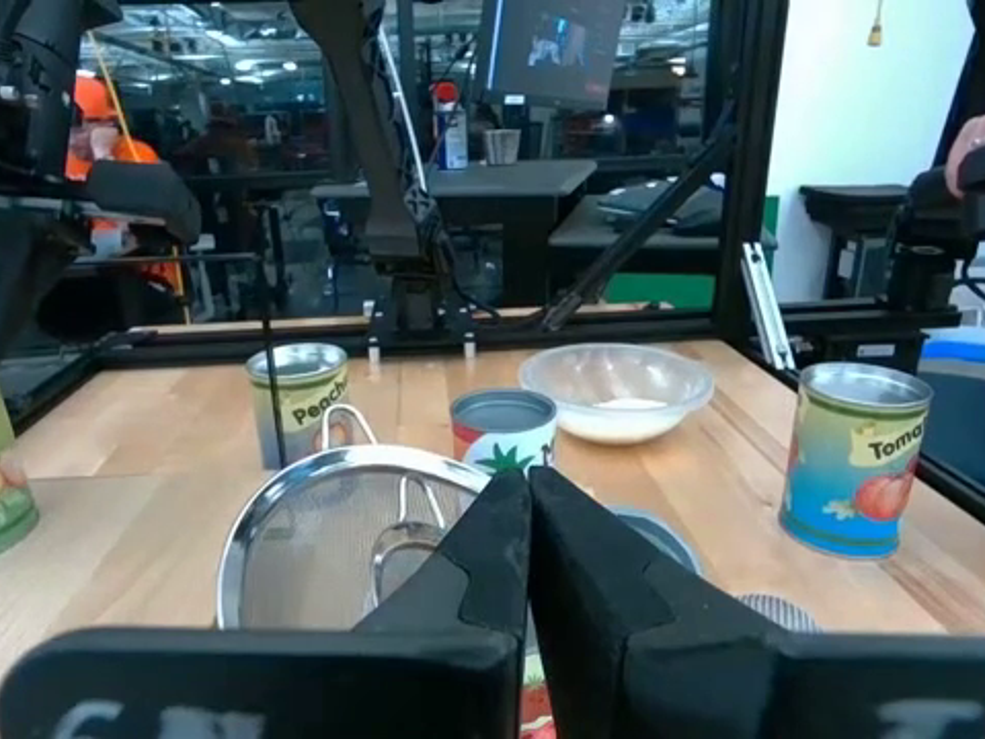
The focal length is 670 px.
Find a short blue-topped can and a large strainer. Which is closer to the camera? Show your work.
Short blue-topped can: at (860, 411), depth ≈ 36.1 cm
Large strainer: at (341, 524), depth ≈ 29.9 cm
Depths: 29.9 < 36.1
Closer to the camera: large strainer
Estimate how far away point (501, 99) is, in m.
1.079
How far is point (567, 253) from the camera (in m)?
1.135
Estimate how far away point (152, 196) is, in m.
0.323
